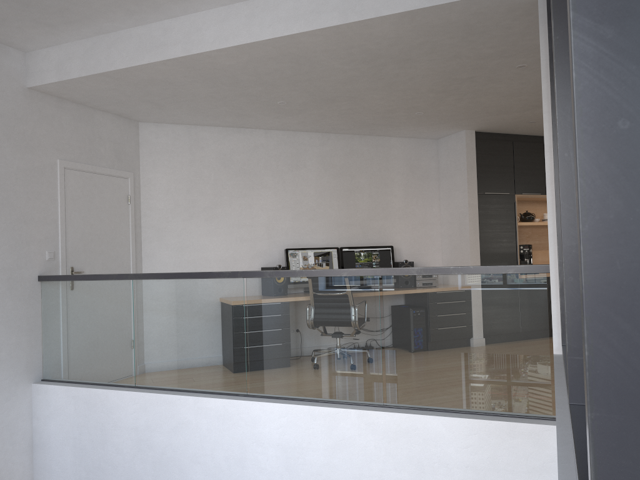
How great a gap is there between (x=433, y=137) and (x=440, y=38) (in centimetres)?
349

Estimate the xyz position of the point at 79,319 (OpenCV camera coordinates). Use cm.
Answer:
(-199, 66, 459)

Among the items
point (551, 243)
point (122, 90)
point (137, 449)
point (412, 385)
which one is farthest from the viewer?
point (122, 90)

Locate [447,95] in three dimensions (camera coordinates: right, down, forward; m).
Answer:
(1.23, -1.40, 5.38)

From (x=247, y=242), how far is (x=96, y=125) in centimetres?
203

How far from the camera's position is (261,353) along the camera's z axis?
393 centimetres

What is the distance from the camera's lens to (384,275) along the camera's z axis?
3574mm

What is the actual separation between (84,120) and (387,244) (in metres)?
3.81

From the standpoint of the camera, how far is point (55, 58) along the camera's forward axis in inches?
181

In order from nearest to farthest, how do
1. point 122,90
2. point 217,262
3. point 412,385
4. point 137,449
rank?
point 412,385, point 137,449, point 122,90, point 217,262

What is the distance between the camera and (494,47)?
4.12m

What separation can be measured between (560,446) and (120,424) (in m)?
3.55

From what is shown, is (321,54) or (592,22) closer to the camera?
(592,22)

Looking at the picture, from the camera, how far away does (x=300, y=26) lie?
3.73 m

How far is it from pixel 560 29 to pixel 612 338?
1.52 meters

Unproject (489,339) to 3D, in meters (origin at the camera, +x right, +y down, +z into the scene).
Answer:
(1.02, 0.60, 3.34)

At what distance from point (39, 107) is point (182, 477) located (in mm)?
3318

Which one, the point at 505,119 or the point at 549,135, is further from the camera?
the point at 505,119

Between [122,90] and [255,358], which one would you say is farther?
[122,90]

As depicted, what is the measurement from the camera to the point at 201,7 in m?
3.98

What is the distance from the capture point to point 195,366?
4.15 metres

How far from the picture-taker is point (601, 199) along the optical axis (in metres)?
0.77

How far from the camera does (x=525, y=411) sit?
3.26 meters
